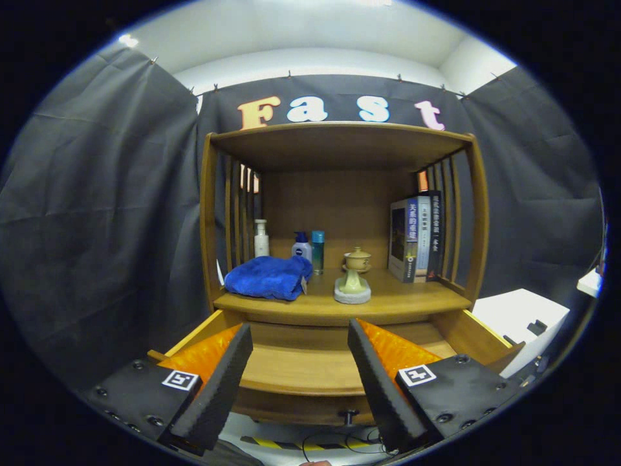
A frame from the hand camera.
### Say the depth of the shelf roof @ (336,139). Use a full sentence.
The estimated depth of the shelf roof @ (336,139) from the camera is 43.6 centimeters.

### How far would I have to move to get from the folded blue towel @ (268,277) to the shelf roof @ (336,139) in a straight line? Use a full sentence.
The vector from the folded blue towel @ (268,277) to the shelf roof @ (336,139) has a length of 38.1 centimeters.

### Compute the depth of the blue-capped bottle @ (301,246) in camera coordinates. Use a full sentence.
The estimated depth of the blue-capped bottle @ (301,246) from the camera is 65.0 centimeters.

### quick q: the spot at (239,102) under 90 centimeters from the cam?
No

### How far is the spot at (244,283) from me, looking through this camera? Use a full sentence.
The camera sees the spot at (244,283) at a depth of 42.5 centimeters.

